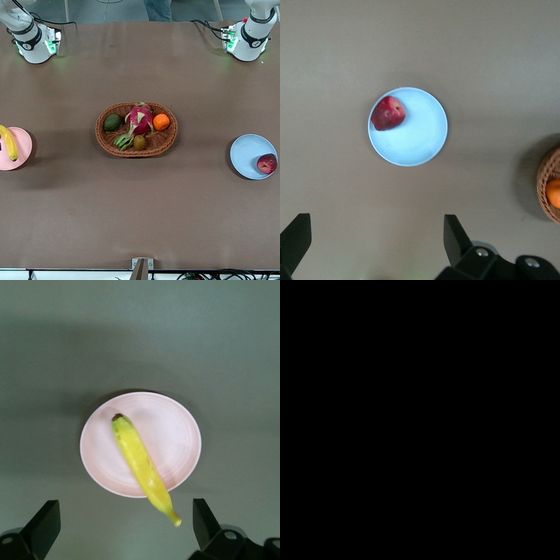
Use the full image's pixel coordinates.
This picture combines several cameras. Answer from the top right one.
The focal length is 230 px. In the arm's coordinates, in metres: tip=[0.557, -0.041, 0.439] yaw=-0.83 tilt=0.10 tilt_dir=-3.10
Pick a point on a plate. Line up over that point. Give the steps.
Plate: at (419, 134)
Where the gripper would land: (398, 138)
Error right in the picture ≈ 0.053 m
Error up in the picture ≈ 0.008 m
Picture right, in the arm's axes = (cos(yaw), sin(yaw)) = (cos(-0.83), sin(-0.83)) = (0.675, -0.738)
Picture up, in the arm's axes = (-sin(yaw), cos(yaw)) = (0.738, 0.675)
Move = error right × picture right + error up × picture up = 0.053 × (0.675, -0.738) + 0.008 × (0.738, 0.675) = (0.042, -0.034) m
Goal = tip + move = (0.557, -0.041) + (0.042, -0.034) = (0.599, -0.075) m
Distance to move = √(0.042² + (-0.034)²) = 0.054 m
Lined up before the move (within 0.02 m)? 0.054 ≥ 0.02, so no
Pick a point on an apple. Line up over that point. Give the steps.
Apple: at (389, 113)
Where the gripper would land: (398, 138)
Error right in the picture ≈ -0.019 m
Error up in the picture ≈ 0.066 m
Picture right, in the arm's axes = (cos(yaw), sin(yaw)) = (cos(-0.83), sin(-0.83)) = (0.675, -0.738)
Picture up, in the arm's axes = (-sin(yaw), cos(yaw)) = (0.738, 0.675)
Move = error right × picture right + error up × picture up = -0.019 × (0.675, -0.738) + 0.066 × (0.738, 0.675) = (0.036, 0.059) m
Goal = tip + move = (0.557, -0.041) + (0.036, 0.059) = (0.593, 0.018) m
Distance to move = √(0.036² + 0.059²) = 0.069 m
Lined up before the move (within 0.02 m)? 0.069 ≥ 0.02, so no
